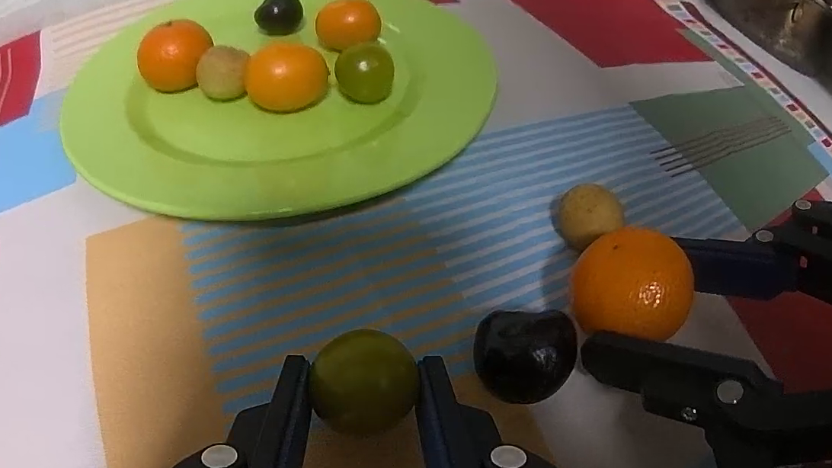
**If a zoomed-in crop is centered on the dark fruit @ [522, 351] and I want it on the green fruit @ [361, 378] instead, which way do I slide the crop, left or right?**
left

**To line the dark fruit @ [522, 351] up horizontally with the green fruit @ [361, 378] in the image, which way should it not slide, right or left?**
right

**Does dragging the green plate @ [187, 154] rightward take it away from the middle of the image?**
no

**If the camera were level and pointing due south, would the green plate @ [187, 154] be toward the east or west?**
east

